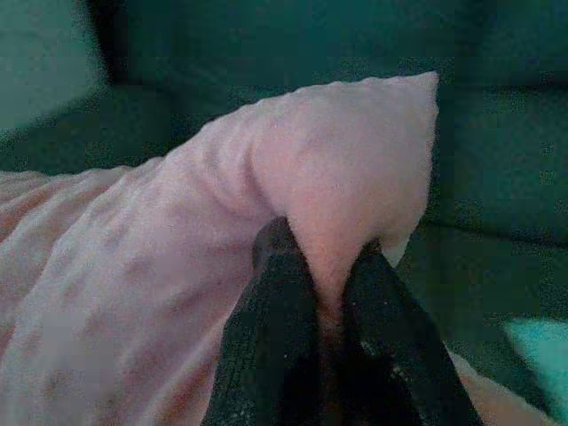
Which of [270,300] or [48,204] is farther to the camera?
[48,204]

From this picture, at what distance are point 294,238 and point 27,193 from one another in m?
0.159

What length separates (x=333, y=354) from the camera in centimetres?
7.0

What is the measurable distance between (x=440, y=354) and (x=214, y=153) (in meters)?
0.091

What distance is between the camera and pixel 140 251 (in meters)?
0.106

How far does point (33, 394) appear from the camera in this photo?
9.5 cm

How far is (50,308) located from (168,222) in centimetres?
4.4

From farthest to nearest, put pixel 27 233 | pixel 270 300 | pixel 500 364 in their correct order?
1. pixel 500 364
2. pixel 27 233
3. pixel 270 300

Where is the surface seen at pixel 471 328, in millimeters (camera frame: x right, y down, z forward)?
(246, 161, 481)

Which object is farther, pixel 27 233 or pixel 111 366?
pixel 27 233

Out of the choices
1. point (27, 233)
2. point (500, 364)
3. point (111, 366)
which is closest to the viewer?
point (111, 366)

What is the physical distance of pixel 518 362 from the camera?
44.8cm

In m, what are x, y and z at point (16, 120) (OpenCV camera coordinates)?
(-0.398, -0.129, 0.524)

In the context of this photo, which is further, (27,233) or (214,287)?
(27,233)

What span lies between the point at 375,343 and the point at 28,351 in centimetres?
10.0

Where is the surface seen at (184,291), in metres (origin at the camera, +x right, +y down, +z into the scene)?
(-0.029, 0.023, 0.100)

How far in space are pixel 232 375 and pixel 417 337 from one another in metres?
0.031

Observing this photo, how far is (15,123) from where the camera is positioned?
1.721 ft

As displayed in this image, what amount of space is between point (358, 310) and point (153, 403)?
0.184ft

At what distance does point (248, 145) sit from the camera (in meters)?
0.109

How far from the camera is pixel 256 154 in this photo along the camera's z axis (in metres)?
0.105

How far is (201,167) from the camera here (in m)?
0.122

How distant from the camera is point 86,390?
0.091 metres
